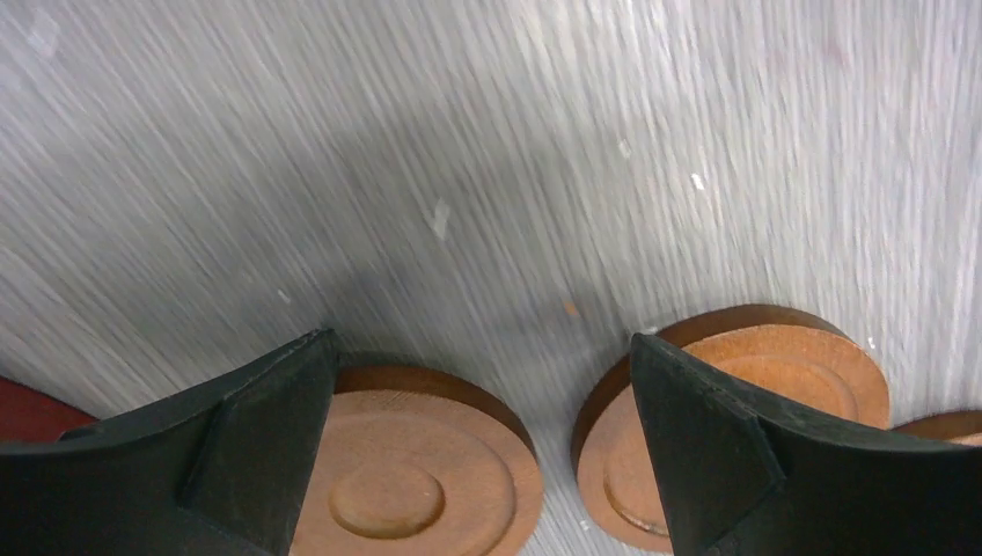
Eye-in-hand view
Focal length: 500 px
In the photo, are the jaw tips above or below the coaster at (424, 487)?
above

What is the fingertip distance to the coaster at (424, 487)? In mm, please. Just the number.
63

